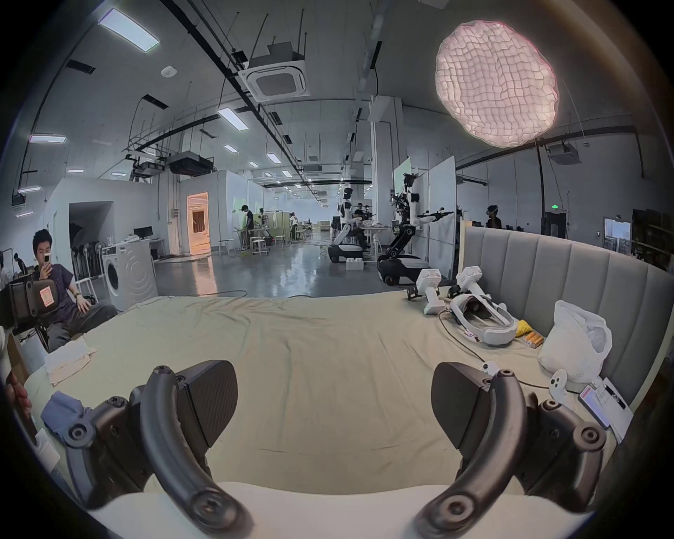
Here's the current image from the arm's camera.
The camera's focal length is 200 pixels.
Q1. Find the distance between point [207, 257] and the camera. A rough figure will do. Say it as you would aloud.
A1. five hundred thirty-four centimetres

Q2. Find the distance between point [213, 212] and the camera. A rough figure will do. Say it as you would aloud.
A2. five hundred ninety-eight centimetres

Q3. Find the distance between point [484, 154] and the camera. A rough figure will do. Say it as you would aloud.
A3. five hundred forty centimetres

